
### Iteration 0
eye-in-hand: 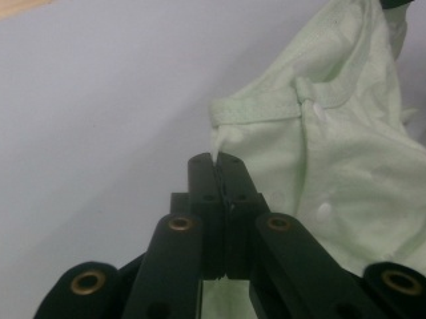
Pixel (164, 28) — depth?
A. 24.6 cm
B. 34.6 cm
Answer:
A

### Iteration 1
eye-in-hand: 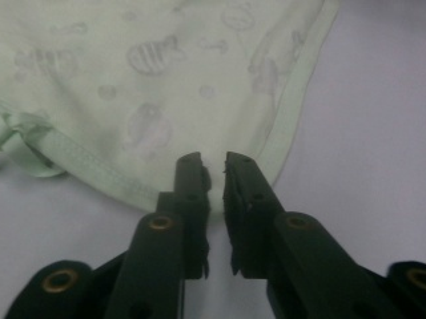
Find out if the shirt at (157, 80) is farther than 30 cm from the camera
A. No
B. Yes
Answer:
A
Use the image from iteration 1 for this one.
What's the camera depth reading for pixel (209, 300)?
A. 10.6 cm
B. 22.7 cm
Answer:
A
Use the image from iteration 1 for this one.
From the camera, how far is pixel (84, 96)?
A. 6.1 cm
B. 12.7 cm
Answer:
B
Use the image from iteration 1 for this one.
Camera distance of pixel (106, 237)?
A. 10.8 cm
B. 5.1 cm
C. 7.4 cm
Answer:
A
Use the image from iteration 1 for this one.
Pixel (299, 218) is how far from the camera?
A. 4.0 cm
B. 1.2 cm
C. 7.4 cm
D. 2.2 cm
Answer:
C
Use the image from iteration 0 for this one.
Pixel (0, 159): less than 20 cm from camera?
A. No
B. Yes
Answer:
B
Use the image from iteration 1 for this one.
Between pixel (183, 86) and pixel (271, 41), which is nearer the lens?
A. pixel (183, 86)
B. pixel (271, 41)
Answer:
A
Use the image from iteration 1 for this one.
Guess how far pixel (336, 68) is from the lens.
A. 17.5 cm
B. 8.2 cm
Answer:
A
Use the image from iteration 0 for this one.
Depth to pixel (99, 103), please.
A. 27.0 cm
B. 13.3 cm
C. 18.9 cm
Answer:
C
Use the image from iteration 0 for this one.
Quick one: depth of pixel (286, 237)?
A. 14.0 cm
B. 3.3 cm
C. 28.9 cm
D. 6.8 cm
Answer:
D
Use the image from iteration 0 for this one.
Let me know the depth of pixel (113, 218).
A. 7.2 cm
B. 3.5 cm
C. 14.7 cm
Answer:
C
